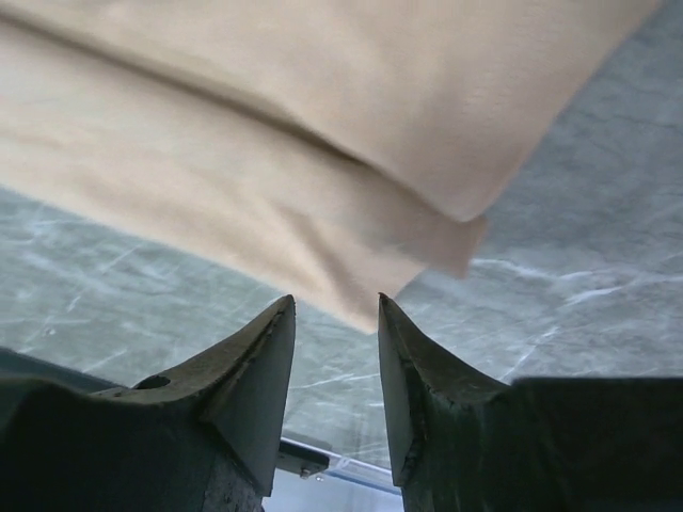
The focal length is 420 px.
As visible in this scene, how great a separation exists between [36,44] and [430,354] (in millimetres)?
152

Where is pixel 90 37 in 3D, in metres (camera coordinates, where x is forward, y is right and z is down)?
(0.127, -0.080, -0.066)

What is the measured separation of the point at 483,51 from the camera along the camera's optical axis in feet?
0.37

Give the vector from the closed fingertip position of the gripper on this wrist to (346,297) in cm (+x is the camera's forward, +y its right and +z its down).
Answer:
(5.6, 0.3, 0.3)

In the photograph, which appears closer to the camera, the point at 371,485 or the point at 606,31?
the point at 606,31

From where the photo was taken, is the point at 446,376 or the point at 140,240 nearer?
the point at 446,376

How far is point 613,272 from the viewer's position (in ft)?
0.55

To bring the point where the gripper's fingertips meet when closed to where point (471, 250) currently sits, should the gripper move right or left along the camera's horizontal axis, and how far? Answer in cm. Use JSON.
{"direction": "right", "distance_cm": 5.3}

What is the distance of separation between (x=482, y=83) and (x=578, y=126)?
3.3cm

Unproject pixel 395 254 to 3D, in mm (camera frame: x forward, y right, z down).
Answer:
(175, 19, 0)

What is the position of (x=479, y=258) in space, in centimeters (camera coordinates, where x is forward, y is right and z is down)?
(17.4, 5.4, 0.2)

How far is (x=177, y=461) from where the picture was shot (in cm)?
5.7

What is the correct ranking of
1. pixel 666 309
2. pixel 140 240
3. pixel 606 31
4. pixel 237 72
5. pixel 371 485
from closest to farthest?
1. pixel 606 31
2. pixel 237 72
3. pixel 666 309
4. pixel 140 240
5. pixel 371 485

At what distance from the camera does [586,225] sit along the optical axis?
0.15m

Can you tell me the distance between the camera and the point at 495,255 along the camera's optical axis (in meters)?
0.17

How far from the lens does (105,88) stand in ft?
0.46

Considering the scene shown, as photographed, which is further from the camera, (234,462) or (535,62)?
(535,62)

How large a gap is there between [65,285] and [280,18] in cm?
22.1

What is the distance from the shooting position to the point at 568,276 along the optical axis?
0.570 ft

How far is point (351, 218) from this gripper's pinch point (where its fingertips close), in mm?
32

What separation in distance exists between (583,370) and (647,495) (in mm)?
231

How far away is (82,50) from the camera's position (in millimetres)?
131

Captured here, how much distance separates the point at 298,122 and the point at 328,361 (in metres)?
0.17

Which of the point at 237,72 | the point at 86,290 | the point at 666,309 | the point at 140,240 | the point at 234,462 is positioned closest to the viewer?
the point at 234,462

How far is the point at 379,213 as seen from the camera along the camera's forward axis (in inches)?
5.97

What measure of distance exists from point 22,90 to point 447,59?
145 mm

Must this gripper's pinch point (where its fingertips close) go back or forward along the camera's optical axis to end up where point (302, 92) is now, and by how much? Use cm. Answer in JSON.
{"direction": "back", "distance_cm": 2.0}
